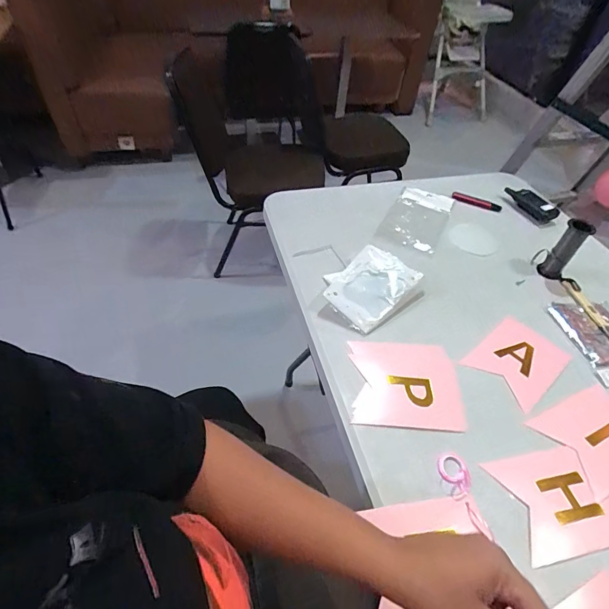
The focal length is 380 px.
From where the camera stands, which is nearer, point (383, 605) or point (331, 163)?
point (383, 605)

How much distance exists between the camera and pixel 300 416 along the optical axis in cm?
131.2

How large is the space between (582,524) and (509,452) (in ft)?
0.357

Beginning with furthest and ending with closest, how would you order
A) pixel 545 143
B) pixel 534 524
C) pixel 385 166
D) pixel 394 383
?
pixel 385 166 > pixel 545 143 > pixel 394 383 > pixel 534 524

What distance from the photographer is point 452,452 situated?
0.525m

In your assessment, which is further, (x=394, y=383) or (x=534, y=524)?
(x=394, y=383)

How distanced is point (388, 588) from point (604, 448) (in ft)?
1.502

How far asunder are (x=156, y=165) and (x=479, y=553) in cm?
248.8

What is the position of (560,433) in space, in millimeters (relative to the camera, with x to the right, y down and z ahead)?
(374, 189, 558)

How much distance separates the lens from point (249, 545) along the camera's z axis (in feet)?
0.956

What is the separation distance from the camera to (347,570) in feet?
0.926

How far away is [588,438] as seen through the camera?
55.6 cm

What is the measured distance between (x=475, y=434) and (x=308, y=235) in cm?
64.1

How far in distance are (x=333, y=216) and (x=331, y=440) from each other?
73.5 centimetres

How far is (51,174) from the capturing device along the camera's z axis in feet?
7.309

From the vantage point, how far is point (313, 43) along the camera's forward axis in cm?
231.3

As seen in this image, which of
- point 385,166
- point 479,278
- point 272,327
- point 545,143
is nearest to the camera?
point 479,278

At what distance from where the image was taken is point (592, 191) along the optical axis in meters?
2.136

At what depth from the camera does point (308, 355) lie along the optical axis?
1304 millimetres

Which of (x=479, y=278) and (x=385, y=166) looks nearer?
(x=479, y=278)

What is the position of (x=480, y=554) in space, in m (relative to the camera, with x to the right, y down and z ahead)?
(0.127, 0.181, 0.276)

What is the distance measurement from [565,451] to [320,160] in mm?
1598

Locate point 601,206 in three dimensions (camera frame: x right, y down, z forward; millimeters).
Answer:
(1698, -557, 2178)
